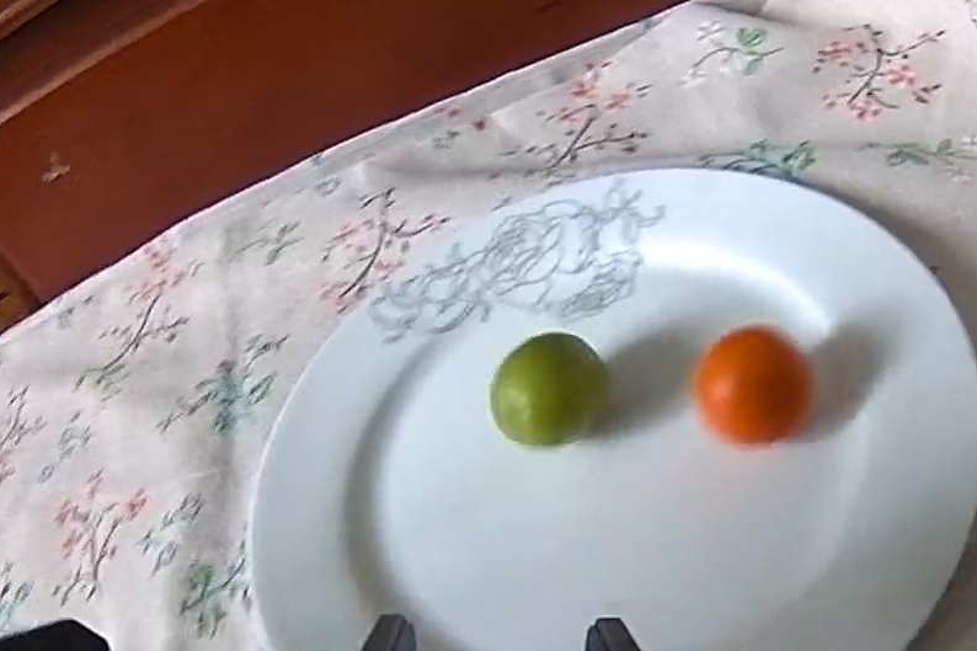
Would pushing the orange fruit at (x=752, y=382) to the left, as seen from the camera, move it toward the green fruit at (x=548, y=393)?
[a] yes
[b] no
a
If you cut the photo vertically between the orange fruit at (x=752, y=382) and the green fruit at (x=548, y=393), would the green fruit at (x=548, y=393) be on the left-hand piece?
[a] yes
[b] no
a
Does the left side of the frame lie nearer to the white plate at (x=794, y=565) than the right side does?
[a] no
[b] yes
a
